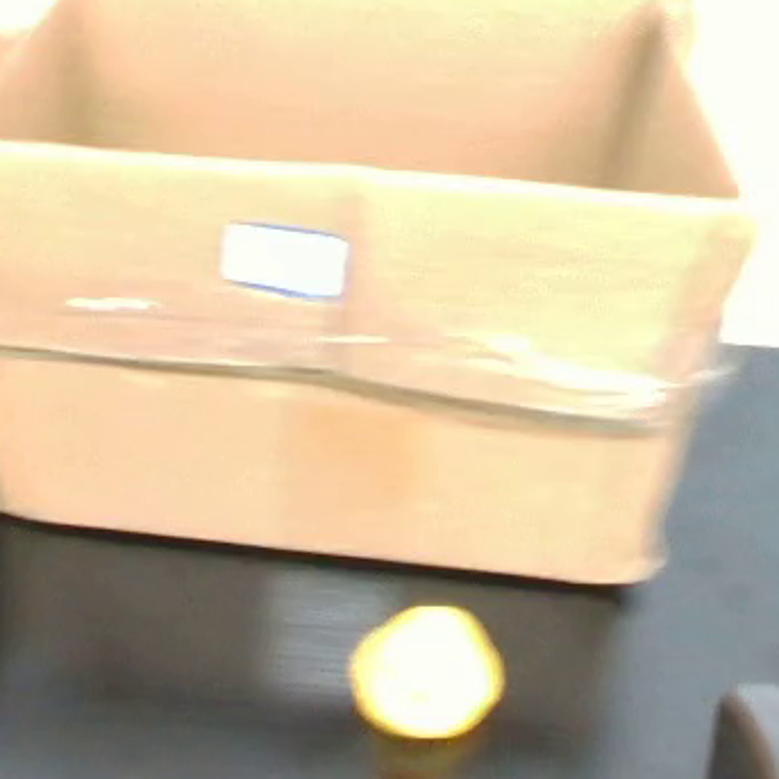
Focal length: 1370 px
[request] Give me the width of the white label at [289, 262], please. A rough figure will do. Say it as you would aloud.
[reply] twenty-four millimetres
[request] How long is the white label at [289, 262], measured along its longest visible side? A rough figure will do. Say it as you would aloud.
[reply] forty-four millimetres
